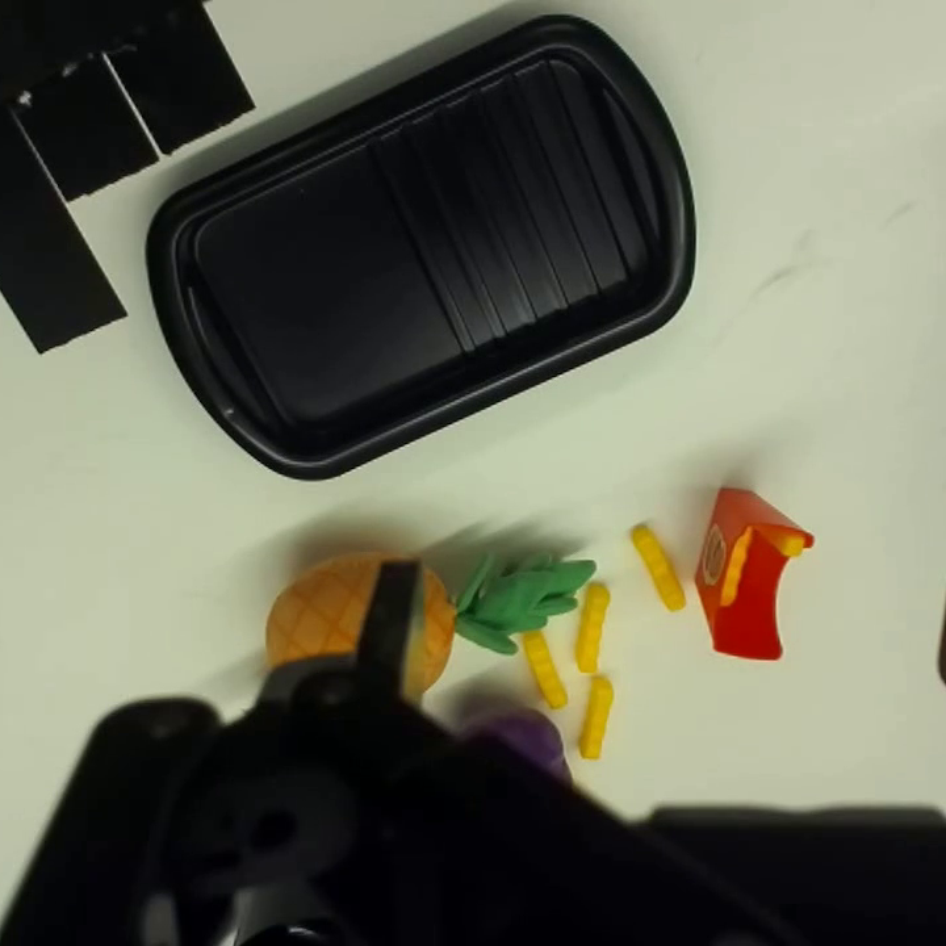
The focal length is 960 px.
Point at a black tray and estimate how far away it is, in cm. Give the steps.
Position in the image: (421, 250)
Edges: (180, 373), (676, 135)
Apparent size = sqrt((676 - 180)^2 + (373 - 135)^2) = 550 px
Real size ≈ 26.4 cm
Distance from the camera = focal length * real size / apparent size = 960 * 26.4 / 550 = 46.1 cm
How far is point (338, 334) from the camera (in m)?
0.486
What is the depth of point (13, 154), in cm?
45.4
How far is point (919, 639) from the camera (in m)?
0.585
